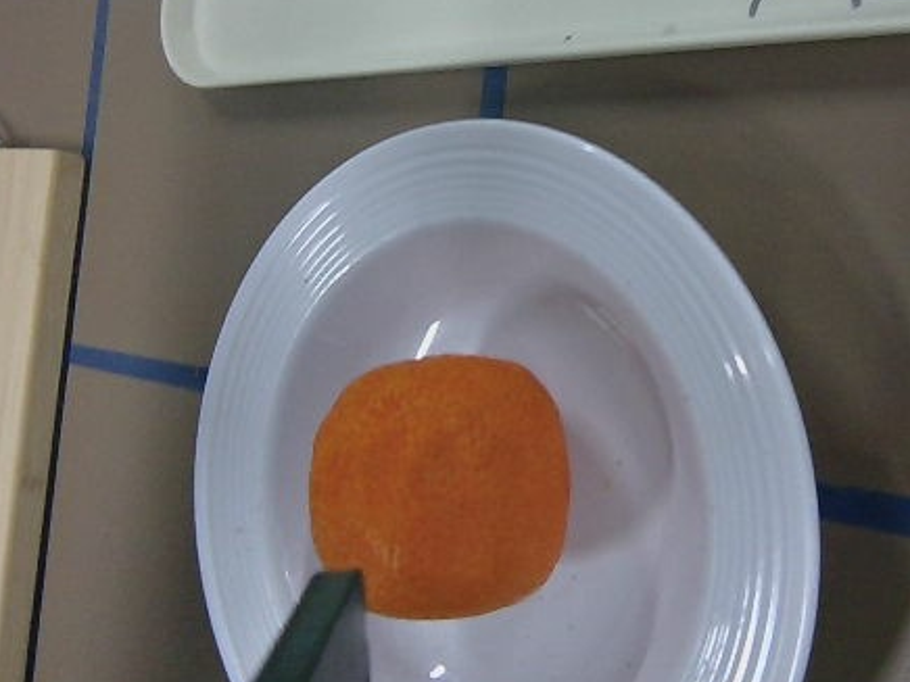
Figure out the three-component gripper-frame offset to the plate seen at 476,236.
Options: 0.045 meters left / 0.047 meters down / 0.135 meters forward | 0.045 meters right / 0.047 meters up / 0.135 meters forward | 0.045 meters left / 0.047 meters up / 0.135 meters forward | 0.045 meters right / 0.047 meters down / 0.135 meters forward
0.045 meters left / 0.047 meters up / 0.135 meters forward
